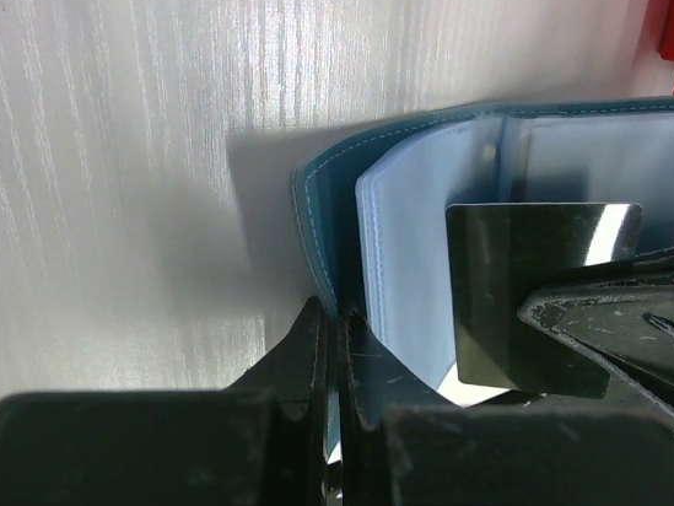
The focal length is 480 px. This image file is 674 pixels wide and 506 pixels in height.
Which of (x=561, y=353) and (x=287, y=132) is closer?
(x=287, y=132)

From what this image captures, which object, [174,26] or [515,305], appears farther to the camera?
[515,305]

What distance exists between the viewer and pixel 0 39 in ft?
0.284

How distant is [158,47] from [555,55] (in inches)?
4.92

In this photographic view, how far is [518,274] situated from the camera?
15.8cm

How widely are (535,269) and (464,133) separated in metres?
0.050

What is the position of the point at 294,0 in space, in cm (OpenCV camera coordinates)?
(-1.0, -5.8, 10.9)

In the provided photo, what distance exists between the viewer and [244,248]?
0.131 meters

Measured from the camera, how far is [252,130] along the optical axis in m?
0.118

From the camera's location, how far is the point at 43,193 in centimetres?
10.1

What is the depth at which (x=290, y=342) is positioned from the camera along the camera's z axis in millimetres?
105

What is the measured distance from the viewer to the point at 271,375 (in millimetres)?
86

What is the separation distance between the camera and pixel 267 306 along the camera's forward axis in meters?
0.143

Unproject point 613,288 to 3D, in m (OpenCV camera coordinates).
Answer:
(0.083, 0.011, 0.145)

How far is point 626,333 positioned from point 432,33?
0.107 meters

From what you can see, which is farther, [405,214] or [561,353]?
[561,353]

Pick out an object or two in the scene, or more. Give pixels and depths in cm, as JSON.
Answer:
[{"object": "black card", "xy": [522, 285], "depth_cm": 16.0}, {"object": "table", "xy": [93, 136], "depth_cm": 10.1}, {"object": "card holder", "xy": [319, 210], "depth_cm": 11.5}]

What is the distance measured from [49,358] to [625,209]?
0.163 meters
